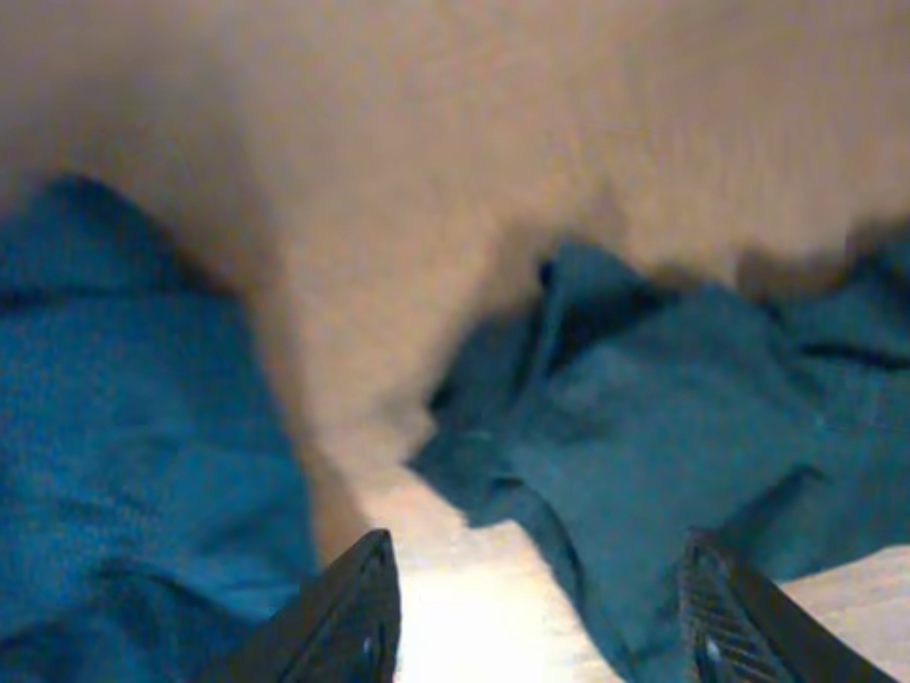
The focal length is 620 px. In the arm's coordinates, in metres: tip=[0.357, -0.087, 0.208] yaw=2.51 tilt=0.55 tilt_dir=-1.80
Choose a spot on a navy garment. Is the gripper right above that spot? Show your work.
Navy garment: at (122, 522)
Spot straight below the gripper: (636, 438)
Gap right in the picture ≈ -0.264 m
Gap up in the picture ≈ -0.052 m
Picture right, in the arm's axes = (cos(yaw), sin(yaw)) = (cos(2.51), sin(2.51)) = (-0.807, 0.590)
Picture up, in the arm's axes = (-sin(yaw), cos(yaw)) = (-0.590, -0.807)
Move = gap right × picture right + gap up × picture up = -0.264 × (-0.807, 0.590) + (-0.052) × (-0.590, -0.807) = (0.244, -0.114) m
Target = tip + move = (0.357, -0.087) + (0.244, -0.114) = (0.601, -0.201) m
Distance to move = √(0.244² + (-0.114)²) = 0.269 m
Lined up (within 0.02 m)? 0.269 ≥ 0.02, so no
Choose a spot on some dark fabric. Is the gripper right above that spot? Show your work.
Dark fabric: at (855, 420)
Spot straight below the gripper: (636, 438)
Gap right in the picture ≈ 0.094 m
Gap up in the picture ≈ 0.010 m
Picture right, in the arm's axes = (cos(yaw), sin(yaw)) = (cos(2.51), sin(2.51)) = (-0.807, 0.590)
Picture up, in the arm's axes = (-sin(yaw), cos(yaw)) = (-0.590, -0.807)
Move = gap right × picture right + gap up × picture up = 0.094 × (-0.807, 0.590) + 0.010 × (-0.590, -0.807) = (-0.082, 0.047) m
Target = tip + move = (0.357, -0.087) + (-0.082, 0.047) = (0.275, -0.040) m
Distance to move = √((-0.082)² + 0.047²) = 0.095 m
Lined up (within 0.02 m)? 0.095 ≥ 0.02, so no
